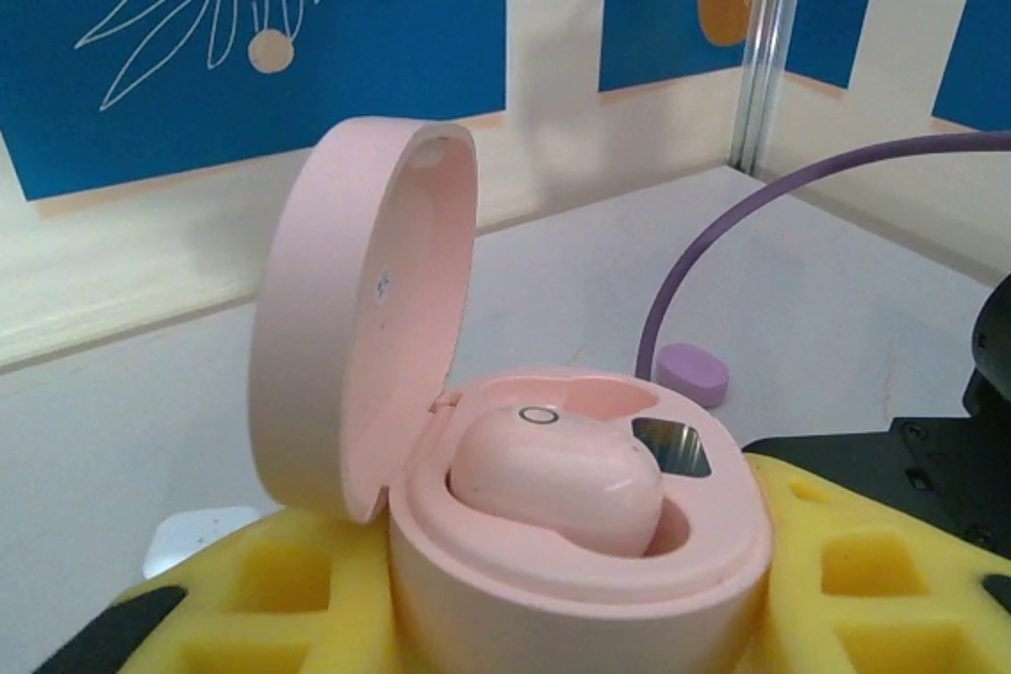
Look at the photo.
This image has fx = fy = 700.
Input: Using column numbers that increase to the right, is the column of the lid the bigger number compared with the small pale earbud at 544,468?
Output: no
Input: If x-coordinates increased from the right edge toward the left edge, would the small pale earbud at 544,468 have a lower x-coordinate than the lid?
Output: yes
